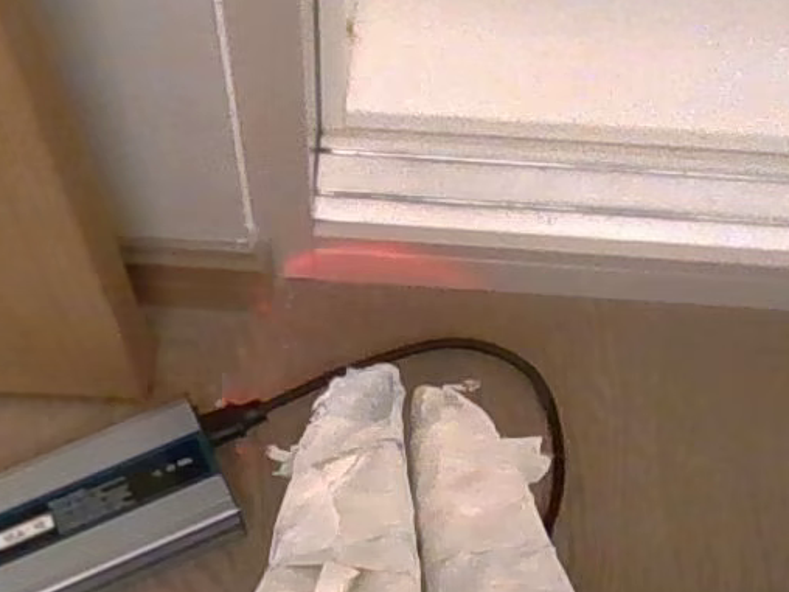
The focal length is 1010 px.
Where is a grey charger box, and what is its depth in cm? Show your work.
Pixel: (120, 499)
Endpoints: (43, 456), (99, 587)
Span in the image = sqrt((99 - 43)^2 + (587 - 456)^2) = 142 px
Physical span ≈ 11.1 cm
Distance from the camera = focal length * physical span / span in the image = 1010 * 11.1 / 142 = 79.0 cm
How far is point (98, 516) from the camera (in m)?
0.74
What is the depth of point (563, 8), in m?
0.88
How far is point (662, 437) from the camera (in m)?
0.80
